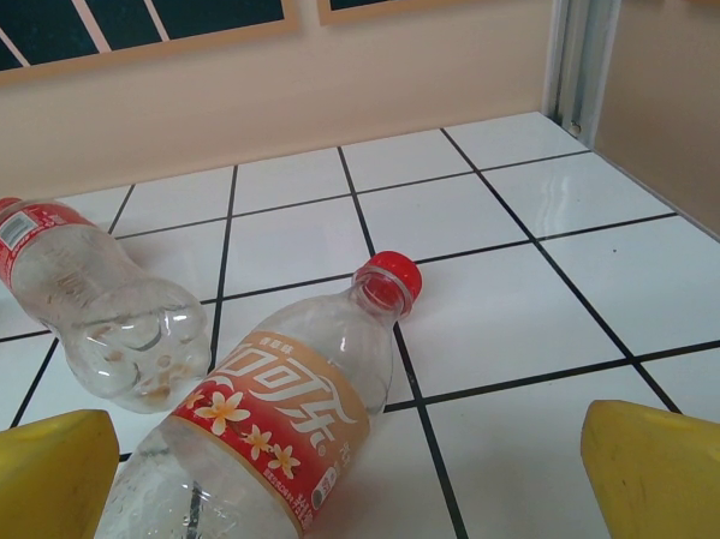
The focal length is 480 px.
Input: If the end effector travels 3.1 centimeters straight along where it's pointed, does it stop short of the peach label at (281, 424)?
Output: Yes
Input: If the end effector travels 7.6 centimeters straight along where it's pointed, does it stop short of the red-labelled bottle at (84, 300)?
Output: Yes
Input: Left or right: where is the peach label at (281, 424) relative to the jaws?
Output: Left
Input: lateral offset of the red-labelled bottle at (84, 300) from the gripper fingers?
Output: 12.6 centimeters to the left
